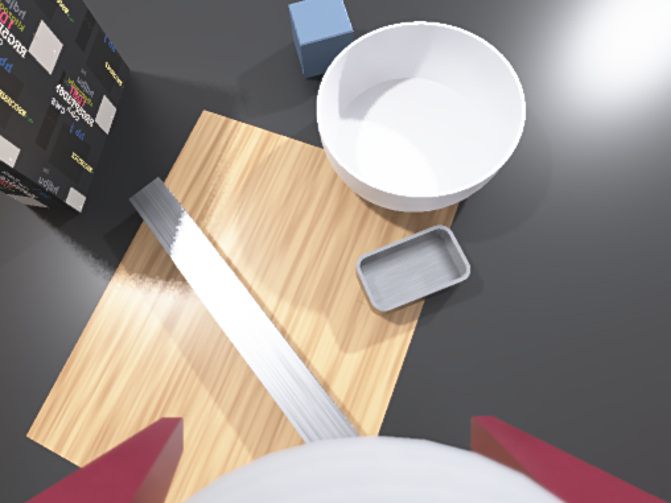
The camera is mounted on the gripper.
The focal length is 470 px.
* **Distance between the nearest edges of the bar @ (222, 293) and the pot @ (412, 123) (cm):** 10.3 cm
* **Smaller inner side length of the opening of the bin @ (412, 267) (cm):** 3.7 cm
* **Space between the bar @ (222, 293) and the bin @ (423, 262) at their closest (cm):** 6.0 cm
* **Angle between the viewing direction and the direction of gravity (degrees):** 16°
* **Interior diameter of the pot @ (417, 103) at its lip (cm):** 13.5 cm
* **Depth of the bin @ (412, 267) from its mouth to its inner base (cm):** 2.0 cm
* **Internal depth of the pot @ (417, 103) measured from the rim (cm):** 5.1 cm
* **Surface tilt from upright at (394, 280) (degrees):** 90°
